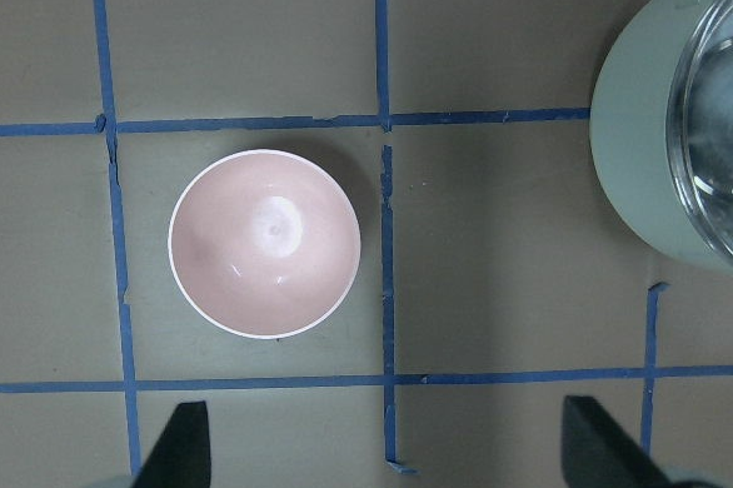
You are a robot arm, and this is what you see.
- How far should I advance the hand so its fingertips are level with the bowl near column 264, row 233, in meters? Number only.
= 0.353
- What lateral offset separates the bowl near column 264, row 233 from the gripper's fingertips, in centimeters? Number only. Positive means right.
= -7.8
